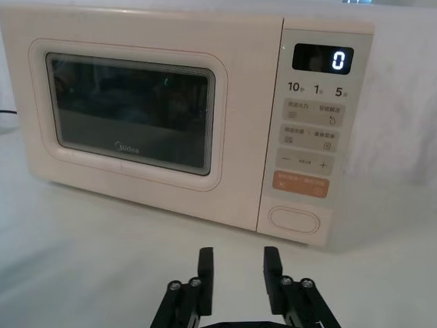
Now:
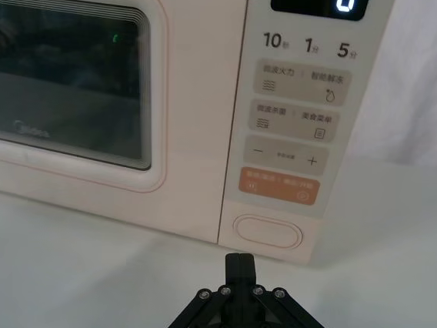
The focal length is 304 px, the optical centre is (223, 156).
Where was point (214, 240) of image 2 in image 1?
[254, 228]
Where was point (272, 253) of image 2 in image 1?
[297, 238]
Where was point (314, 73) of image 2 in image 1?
[321, 106]
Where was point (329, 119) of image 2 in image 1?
[333, 136]
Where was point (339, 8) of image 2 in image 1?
[334, 67]
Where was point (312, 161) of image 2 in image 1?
[323, 165]
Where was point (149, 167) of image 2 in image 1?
[208, 173]
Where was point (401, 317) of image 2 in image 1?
[398, 287]
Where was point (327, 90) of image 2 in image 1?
[330, 117]
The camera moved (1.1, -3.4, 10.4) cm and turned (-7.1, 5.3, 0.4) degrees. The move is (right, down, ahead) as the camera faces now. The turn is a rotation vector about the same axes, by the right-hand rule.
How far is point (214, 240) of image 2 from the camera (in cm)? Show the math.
Same point in image 1: (254, 228)
Lens distortion: small
Corrected for the turn = (254, 228) rotated by (7.1, -5.3, -0.4) degrees = (226, 189)
Parallax in y = 189 - 240 = -51 px
Pixels from centre = 189 - 156 = 33 px
Depth = (focal length × move down - pixels from centre × move ahead) / parallax = (304 × (-3.4) - 33 × 10.4) / (-51) = (-1033.6 - 343.2) / (-51) = -1376.8 / (-51) = 27.0 cm
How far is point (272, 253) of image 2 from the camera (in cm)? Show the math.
Same point in image 1: (297, 238)
Lens distortion: small
Corrected for the turn = (297, 238) rotated by (7.1, -5.3, -0.4) degrees = (267, 197)
Parallax in y = 197 - 253 = -56 px
Pixels from centre = 197 - 156 = 41 px
Depth = (focal length × move down - pixels from centre × move ahead) / parallax = (304 × (-3.4) - 41 × 10.4) / (-56) = (-1033.6 - 426.4) / (-56) = -1460 / (-56) = 26.1 cm
